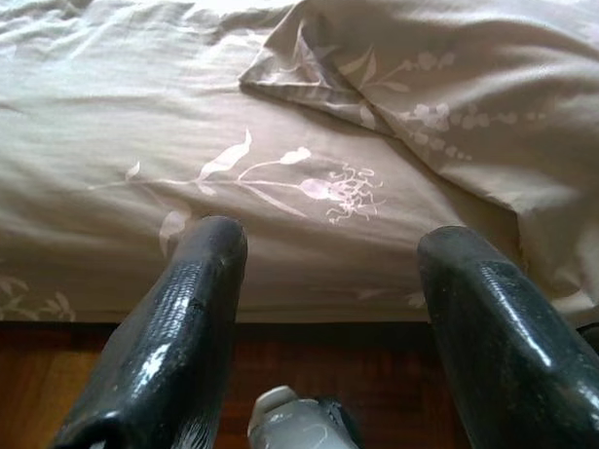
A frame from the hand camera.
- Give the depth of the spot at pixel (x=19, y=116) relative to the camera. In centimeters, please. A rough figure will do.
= 38
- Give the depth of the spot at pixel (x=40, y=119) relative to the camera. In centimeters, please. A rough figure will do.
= 38
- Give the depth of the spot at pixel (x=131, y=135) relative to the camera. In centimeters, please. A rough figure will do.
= 37
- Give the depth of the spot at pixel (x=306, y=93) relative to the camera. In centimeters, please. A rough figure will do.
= 38
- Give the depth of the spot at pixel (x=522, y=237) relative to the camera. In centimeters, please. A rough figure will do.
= 32
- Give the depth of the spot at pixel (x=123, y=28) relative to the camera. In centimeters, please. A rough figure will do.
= 44
